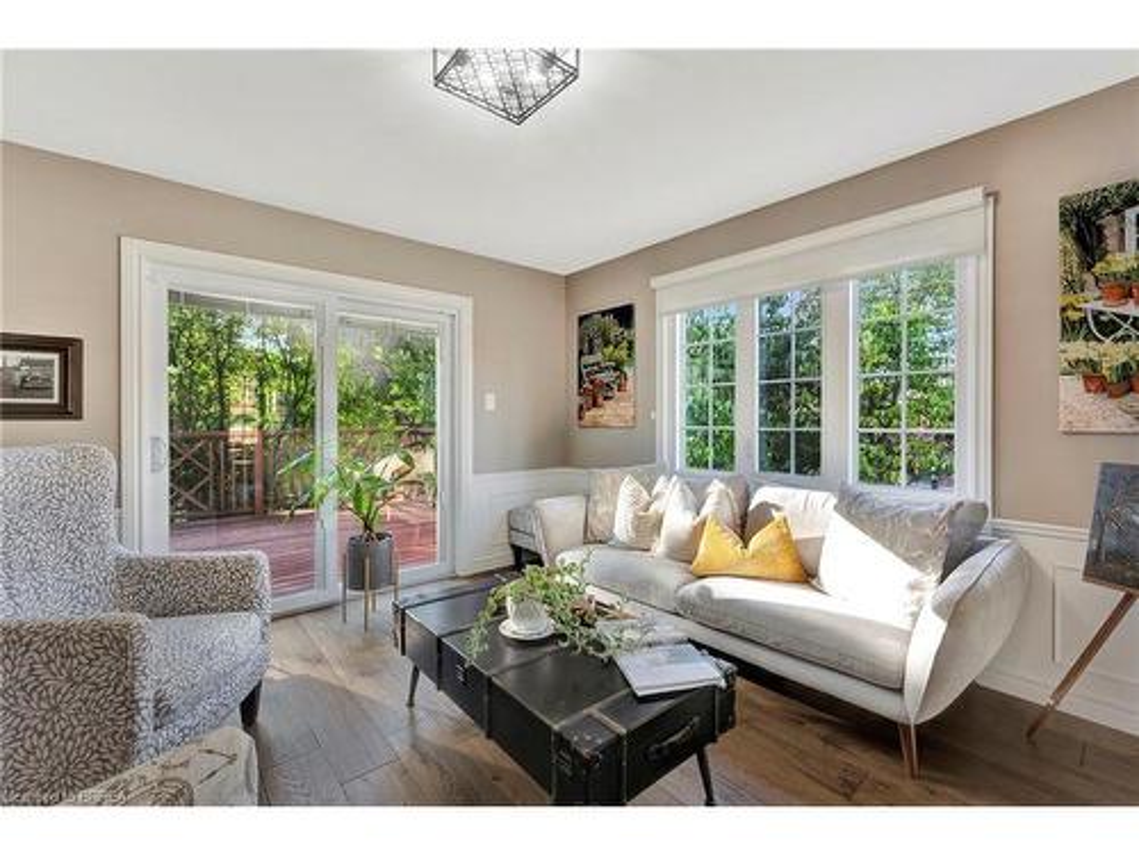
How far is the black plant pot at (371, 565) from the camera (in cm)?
286.5
